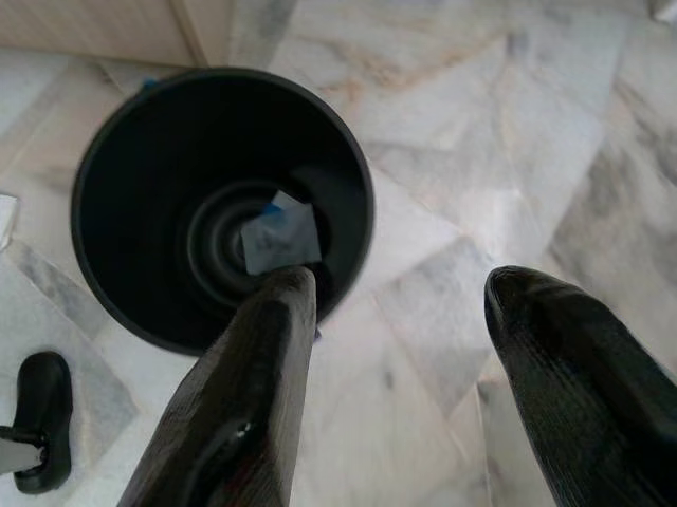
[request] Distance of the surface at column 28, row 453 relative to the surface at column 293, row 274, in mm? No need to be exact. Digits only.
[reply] 664
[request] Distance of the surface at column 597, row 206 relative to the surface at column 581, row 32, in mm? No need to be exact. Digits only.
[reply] 329
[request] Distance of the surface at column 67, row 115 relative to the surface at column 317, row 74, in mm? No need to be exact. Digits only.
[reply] 411
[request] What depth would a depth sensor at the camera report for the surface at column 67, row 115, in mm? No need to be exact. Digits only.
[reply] 689
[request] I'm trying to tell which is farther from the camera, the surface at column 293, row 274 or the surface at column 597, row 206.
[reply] surface at column 597, row 206
